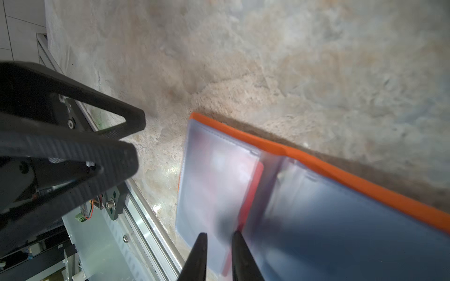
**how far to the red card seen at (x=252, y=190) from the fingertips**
~38 mm

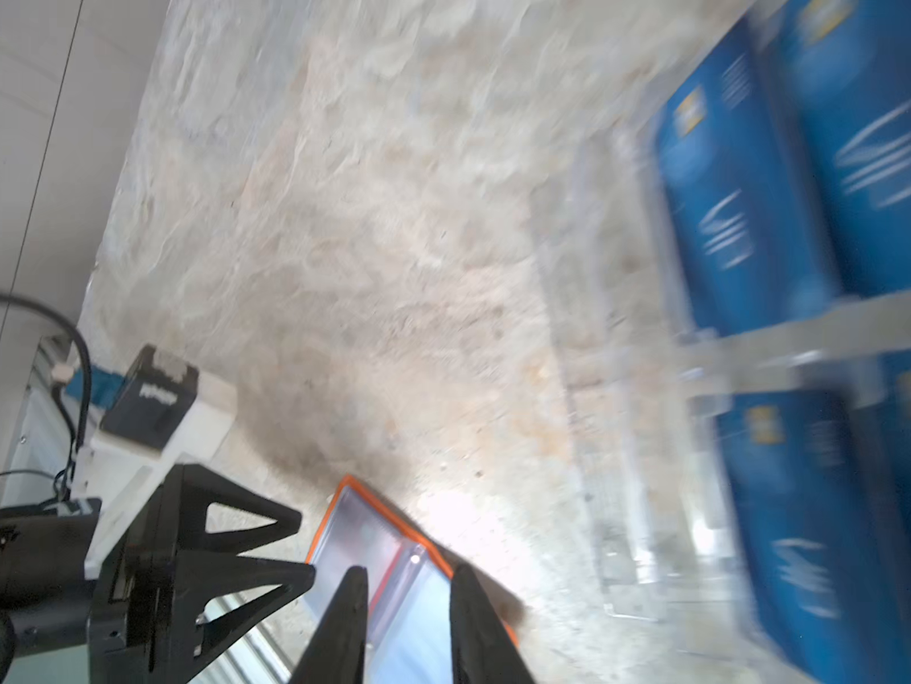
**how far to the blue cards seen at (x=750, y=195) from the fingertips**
~153 mm

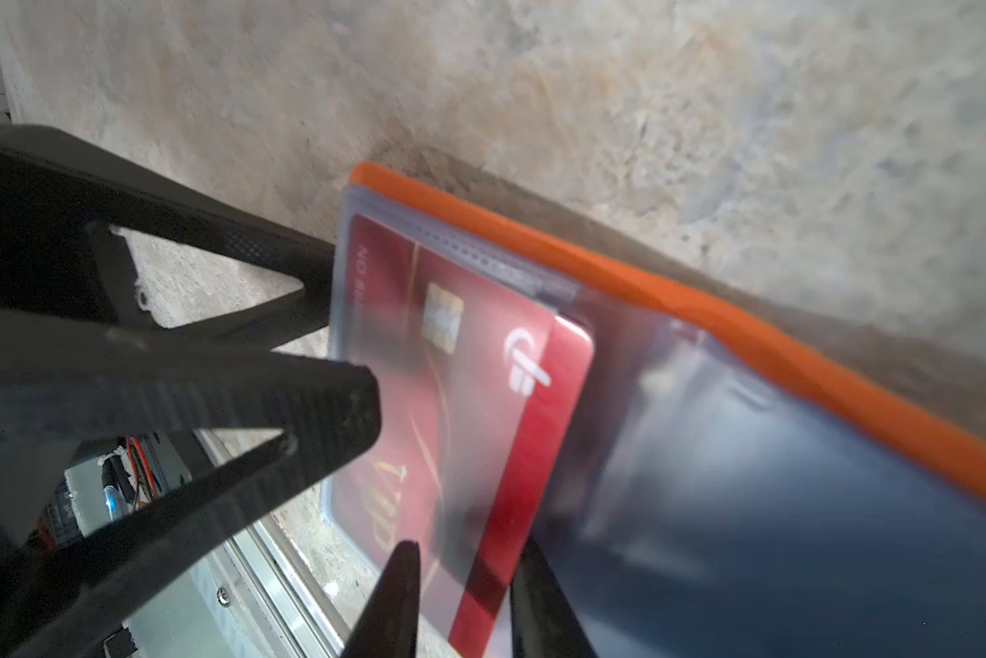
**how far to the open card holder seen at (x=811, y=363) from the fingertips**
~74 mm

